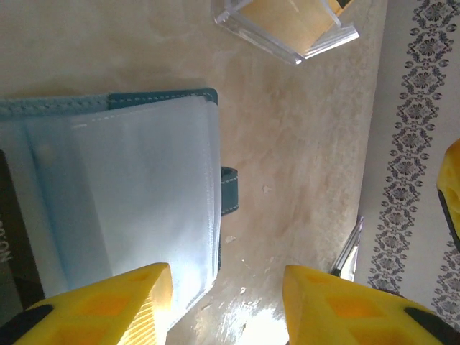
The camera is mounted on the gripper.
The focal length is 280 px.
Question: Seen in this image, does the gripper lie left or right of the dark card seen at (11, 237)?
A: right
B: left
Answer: A

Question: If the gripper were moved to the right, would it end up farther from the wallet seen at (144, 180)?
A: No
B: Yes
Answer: B

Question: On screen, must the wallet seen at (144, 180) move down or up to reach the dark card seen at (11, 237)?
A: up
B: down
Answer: B

